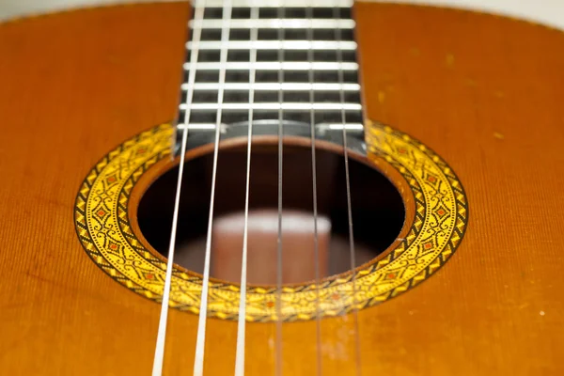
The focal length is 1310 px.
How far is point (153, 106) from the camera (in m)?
0.434
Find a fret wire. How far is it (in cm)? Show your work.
Position in the image: (272, 105)
Opposite edges: (180, 107), (360, 105)
Span in pixels = √((360 - 180)² + (107 - 105)²) = 180 px
Physical span ≈ 6.0 cm
Depth = focal length · physical span / span in pixels = 1310 · 6.0 / 180 = 43.7 cm
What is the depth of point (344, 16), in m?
0.477
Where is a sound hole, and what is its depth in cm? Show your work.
Position in the image: (263, 214)
Opposite edges: (139, 214), (404, 214)
Span in pixels = 404 - 139 = 265 px
Physical span ≈ 9.0 cm
Depth = focal length · physical span / span in pixels = 1310 · 9.0 / 265 = 44.5 cm
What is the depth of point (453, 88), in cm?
44.2
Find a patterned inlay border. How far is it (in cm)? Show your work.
Position in the image: (260, 302)
Opposite edges: (77, 231), (463, 234)
Span in pixels = √((463 - 77)² + (234 - 231)²) = 386 px
Physical span ≈ 11.4 cm
Depth = focal length · physical span / span in pixels = 1310 · 11.4 / 386 = 38.7 cm
